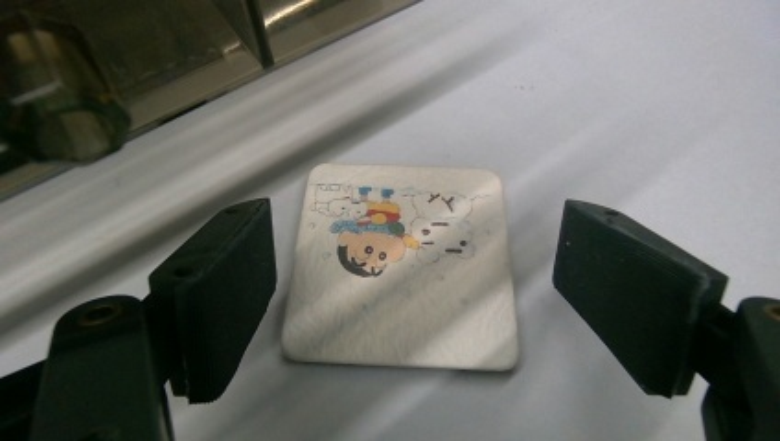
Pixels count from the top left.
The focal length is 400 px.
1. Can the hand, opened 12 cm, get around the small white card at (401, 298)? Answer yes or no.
yes
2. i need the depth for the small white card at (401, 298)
10.3 cm
